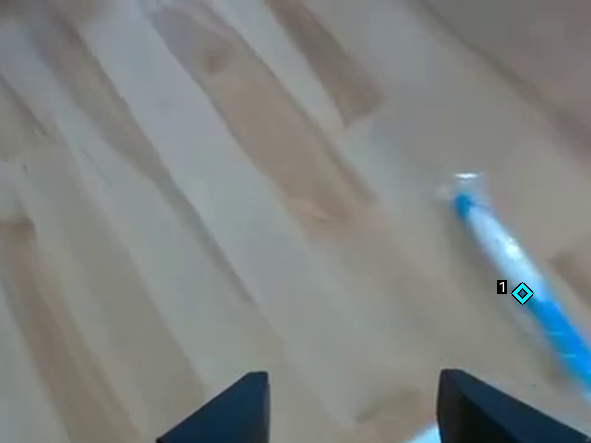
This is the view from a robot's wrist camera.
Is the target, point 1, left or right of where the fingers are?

right

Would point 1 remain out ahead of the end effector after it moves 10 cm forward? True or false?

true

